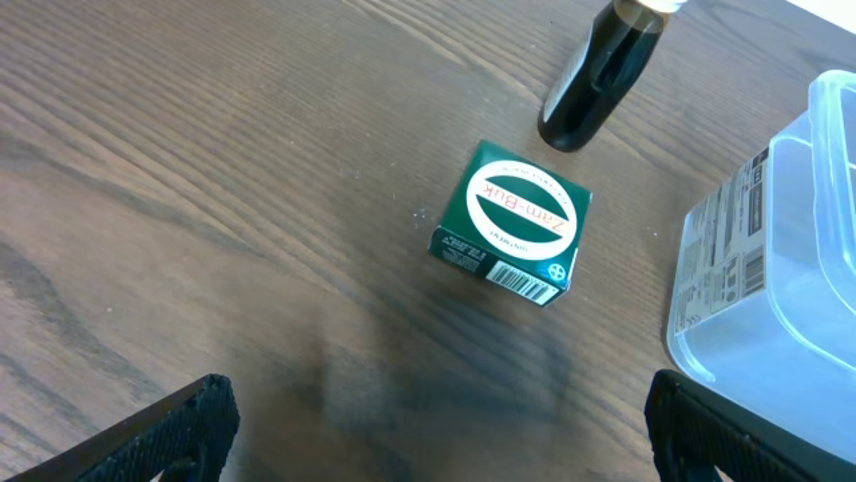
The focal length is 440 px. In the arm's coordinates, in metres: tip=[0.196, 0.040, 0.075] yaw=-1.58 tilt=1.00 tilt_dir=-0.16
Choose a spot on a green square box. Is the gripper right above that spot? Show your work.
Green square box: pixel (506, 234)
Where the gripper would land: (374, 438)
Error right in the picture ≈ 0.050 m
Error up in the picture ≈ 0.083 m
Picture right, in the arm's axes = (cos(yaw), sin(yaw)) = (cos(-1.58), sin(-1.58)) = (-0.009, -1.000)
Picture up, in the arm's axes = (-sin(yaw), cos(yaw)) = (1.000, -0.009)
Move = error right × picture right + error up × picture up = 0.050 × (-0.009, -1.000) + 0.083 × (1.000, -0.009) = (0.083, -0.051) m
Target = tip + move = (0.196, 0.040) + (0.083, -0.051) = (0.279, -0.011) m
Distance to move = √(0.083² + (-0.051)²) = 0.097 m
Lined up (within 0.02 m)? 0.097 ≥ 0.02, so no
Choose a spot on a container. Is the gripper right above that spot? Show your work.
Container: pixel (763, 315)
Where the gripper would land: (374, 438)
Error right in the picture ≈ 0.131 m
Error up in the picture ≈ 0.038 m
Picture right, in the arm's axes = (cos(yaw), sin(yaw)) = (cos(-1.58), sin(-1.58)) = (-0.009, -1.000)
Picture up, in the arm's axes = (-sin(yaw), cos(yaw)) = (1.000, -0.009)
Move = error right × picture right + error up × picture up = 0.131 × (-0.009, -1.000) + 0.038 × (1.000, -0.009) = (0.037, -0.131) m
Target = tip + move = (0.196, 0.040) + (0.037, -0.131) = (0.233, -0.091) m
Distance to move = √(0.037² + (-0.131)²) = 0.136 m
Lined up (within 0.02 m)? 0.136 ≥ 0.02, so no
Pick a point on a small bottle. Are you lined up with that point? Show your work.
Small bottle: pixel (607, 62)
Where the gripper would land: (374, 438)
Error right in the picture ≈ 0.095 m
Error up in the picture ≈ 0.168 m
Picture right, in the arm's axes = (cos(yaw), sin(yaw)) = (cos(-1.58), sin(-1.58)) = (-0.009, -1.000)
Picture up, in the arm's axes = (-sin(yaw), cos(yaw)) = (1.000, -0.009)
Move = error right × picture right + error up × picture up = 0.095 × (-0.009, -1.000) + 0.168 × (1.000, -0.009) = (0.167, -0.097) m
Target = tip + move = (0.196, 0.040) + (0.167, -0.097) = (0.363, -0.057) m
Distance to move = √(0.167² + (-0.097)²) = 0.193 m
Lined up (within 0.02 m)? 0.193 ≥ 0.02, so no
